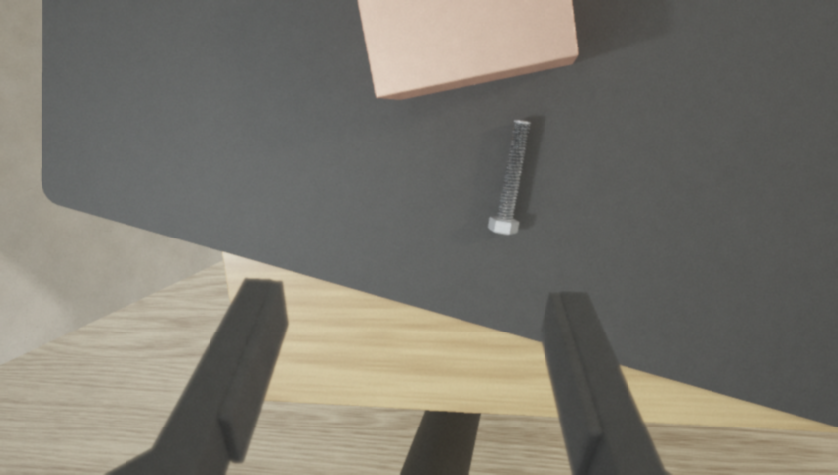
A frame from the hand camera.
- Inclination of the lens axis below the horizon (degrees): 72
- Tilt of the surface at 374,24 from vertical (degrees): 90
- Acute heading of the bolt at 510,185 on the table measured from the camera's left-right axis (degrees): 82
